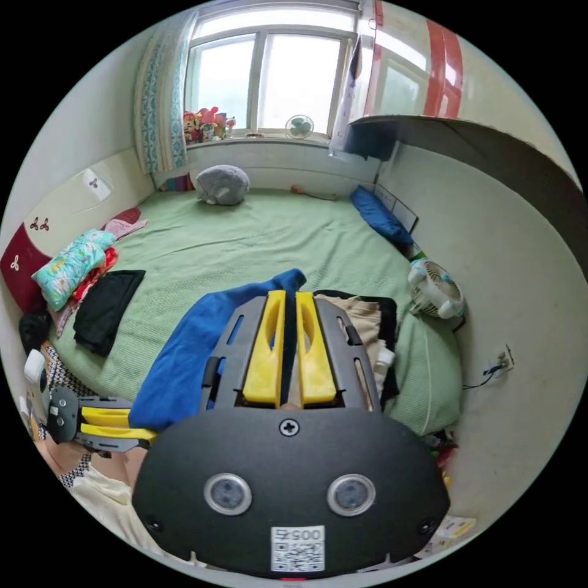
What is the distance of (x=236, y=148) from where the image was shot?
103.1cm

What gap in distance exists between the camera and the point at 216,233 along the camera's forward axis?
0.794 metres

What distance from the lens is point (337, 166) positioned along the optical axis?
1158mm

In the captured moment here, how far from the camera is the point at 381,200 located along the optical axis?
116.1cm

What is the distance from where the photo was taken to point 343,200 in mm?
1246

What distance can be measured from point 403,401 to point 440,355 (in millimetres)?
233

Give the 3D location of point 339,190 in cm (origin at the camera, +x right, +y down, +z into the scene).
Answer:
(37.9, -92.8, 129.9)

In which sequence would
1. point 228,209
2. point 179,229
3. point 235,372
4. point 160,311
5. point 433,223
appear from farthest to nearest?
point 228,209 → point 179,229 → point 433,223 → point 160,311 → point 235,372

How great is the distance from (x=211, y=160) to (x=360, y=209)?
1303 millimetres

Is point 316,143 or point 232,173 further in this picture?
point 316,143

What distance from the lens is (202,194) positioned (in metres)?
0.987

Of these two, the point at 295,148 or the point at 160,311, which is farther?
the point at 295,148

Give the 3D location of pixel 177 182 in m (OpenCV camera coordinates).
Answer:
(-1.112, -1.073, 1.149)

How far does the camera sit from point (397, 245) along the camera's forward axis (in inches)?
34.93

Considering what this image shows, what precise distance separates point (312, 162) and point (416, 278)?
4.094 feet

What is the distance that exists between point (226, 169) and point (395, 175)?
1.185 metres

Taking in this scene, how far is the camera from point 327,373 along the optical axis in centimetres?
6.8

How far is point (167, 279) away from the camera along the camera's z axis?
562 mm

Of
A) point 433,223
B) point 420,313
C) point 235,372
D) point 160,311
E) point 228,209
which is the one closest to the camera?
point 235,372

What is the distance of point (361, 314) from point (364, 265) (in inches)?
15.98

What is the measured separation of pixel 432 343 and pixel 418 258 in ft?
1.865

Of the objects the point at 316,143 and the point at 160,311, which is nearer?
the point at 160,311

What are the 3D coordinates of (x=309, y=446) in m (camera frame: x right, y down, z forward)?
(0.004, 0.045, 0.040)
